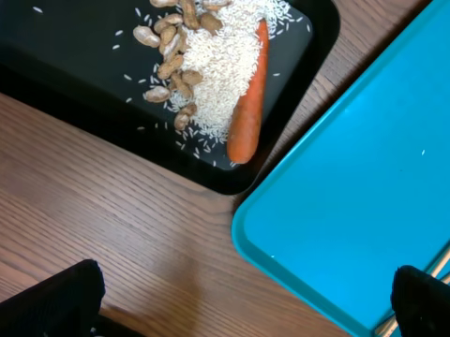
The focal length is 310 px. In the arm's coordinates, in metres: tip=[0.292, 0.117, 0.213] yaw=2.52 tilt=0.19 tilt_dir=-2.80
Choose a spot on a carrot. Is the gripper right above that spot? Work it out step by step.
Carrot: pixel (246, 122)
Where the gripper would land: (223, 139)
Error right in the image ≈ 0.020 m
Error up in the image ≈ 0.020 m
Image right, in the arm's axes = (cos(yaw), sin(yaw)) = (cos(2.52), sin(2.52)) = (-0.813, 0.582)
Image up, in the arm's axes = (-sin(yaw), cos(yaw)) = (-0.582, -0.813)
Move = error right × image right + error up × image up = 0.020 × (-0.813, 0.582) + 0.020 × (-0.582, -0.813) = (-0.028, -0.005) m
Target = tip + move = (0.292, 0.117) + (-0.028, -0.005) = (0.264, 0.112) m
Distance to move = √((-0.028)² + (-0.005)²) = 0.028 m
Lined up (within 0.02 m)? 0.028 ≥ 0.02, so no
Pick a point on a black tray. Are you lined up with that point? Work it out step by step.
Black tray: pixel (61, 74)
Where the gripper would land: (223, 139)
Error right in the image ≈ -0.143 m
Error up in the image ≈ 0.060 m
Image right, in the arm's axes = (cos(yaw), sin(yaw)) = (cos(2.52), sin(2.52)) = (-0.813, 0.582)
Image up, in the arm's axes = (-sin(yaw), cos(yaw)) = (-0.582, -0.813)
Move = error right × image right + error up × image up = -0.143 × (-0.813, 0.582) + 0.060 × (-0.582, -0.813) = (0.081, -0.132) m
Target = tip + move = (0.292, 0.117) + (0.081, -0.132) = (0.373, -0.015) m
Distance to move = √(0.081² + (-0.132)²) = 0.155 m
Lined up (within 0.02 m)? 0.155 ≥ 0.02, so no
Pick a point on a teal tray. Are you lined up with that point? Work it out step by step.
Teal tray: pixel (427, 141)
Where the gripper would land: (223, 139)
Error right in the image ≈ 0.218 m
Error up in the image ≈ -0.005 m
Image right, in the arm's axes = (cos(yaw), sin(yaw)) = (cos(2.52), sin(2.52)) = (-0.813, 0.582)
Image up, in the arm's axes = (-sin(yaw), cos(yaw)) = (-0.582, -0.813)
Move = error right × image right + error up × image up = 0.218 × (-0.813, 0.582) + (-0.005) × (-0.582, -0.813) = (-0.174, 0.131) m
Target = tip + move = (0.292, 0.117) + (-0.174, 0.131) = (0.118, 0.248) m
Distance to move = √((-0.174)² + 0.131²) = 0.218 m
Lined up (within 0.02 m)? 0.218 ≥ 0.02, so no
